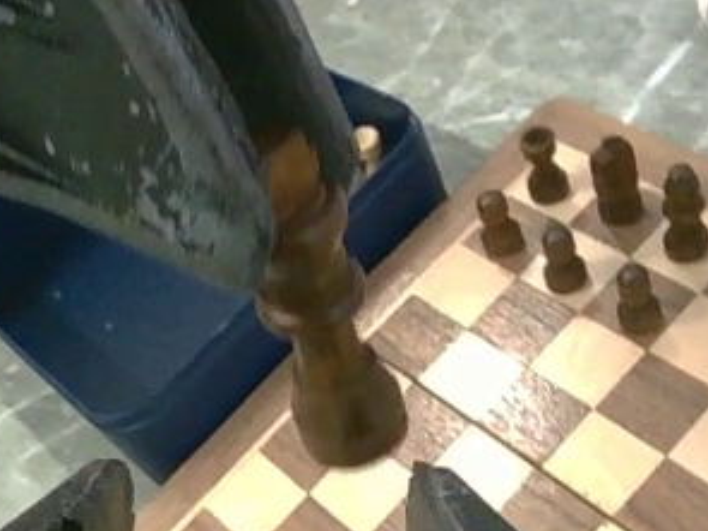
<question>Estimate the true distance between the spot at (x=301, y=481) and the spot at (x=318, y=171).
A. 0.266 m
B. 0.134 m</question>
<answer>A</answer>
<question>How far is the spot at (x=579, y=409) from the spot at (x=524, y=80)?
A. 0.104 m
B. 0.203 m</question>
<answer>B</answer>
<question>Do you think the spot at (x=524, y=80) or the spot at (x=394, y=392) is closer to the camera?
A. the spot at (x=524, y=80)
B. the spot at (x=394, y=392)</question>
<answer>B</answer>
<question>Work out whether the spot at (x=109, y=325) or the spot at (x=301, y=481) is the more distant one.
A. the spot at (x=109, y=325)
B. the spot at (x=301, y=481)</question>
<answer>A</answer>
